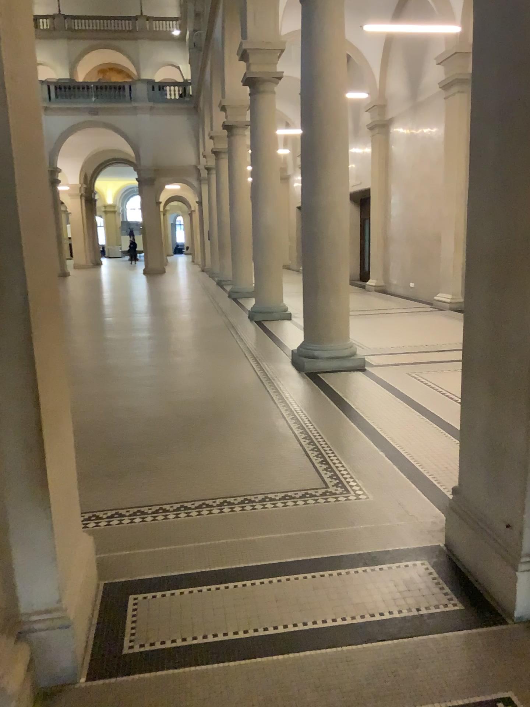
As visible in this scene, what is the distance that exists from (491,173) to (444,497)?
6.11ft

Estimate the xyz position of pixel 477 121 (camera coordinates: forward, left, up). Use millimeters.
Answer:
(2334, -850, 891)

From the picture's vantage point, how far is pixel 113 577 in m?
2.64

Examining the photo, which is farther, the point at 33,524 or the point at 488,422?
the point at 488,422

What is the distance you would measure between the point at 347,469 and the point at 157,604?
5.57ft

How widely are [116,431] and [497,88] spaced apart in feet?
11.6

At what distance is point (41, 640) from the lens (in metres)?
2.02

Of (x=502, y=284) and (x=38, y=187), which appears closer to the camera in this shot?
(x=38, y=187)

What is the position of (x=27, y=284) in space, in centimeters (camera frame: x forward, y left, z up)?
(188, 76, 20)

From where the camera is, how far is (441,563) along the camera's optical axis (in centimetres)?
268

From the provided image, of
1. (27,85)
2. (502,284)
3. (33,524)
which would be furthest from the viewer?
(502,284)

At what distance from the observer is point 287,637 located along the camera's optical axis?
7.29ft

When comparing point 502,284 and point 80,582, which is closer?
point 80,582

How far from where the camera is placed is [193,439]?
4445 millimetres

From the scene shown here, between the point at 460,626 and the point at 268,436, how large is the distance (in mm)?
2328

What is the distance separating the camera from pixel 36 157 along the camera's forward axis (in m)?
1.83

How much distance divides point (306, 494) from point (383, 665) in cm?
144

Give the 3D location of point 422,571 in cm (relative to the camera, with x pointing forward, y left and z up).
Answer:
(263, -71, -101)

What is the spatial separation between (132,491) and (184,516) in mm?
495

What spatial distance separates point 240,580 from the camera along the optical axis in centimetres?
260

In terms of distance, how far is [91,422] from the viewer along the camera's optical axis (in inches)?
187

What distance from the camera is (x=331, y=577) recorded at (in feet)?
8.56

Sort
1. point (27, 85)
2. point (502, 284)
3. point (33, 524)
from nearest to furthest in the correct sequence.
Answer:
1. point (27, 85)
2. point (33, 524)
3. point (502, 284)
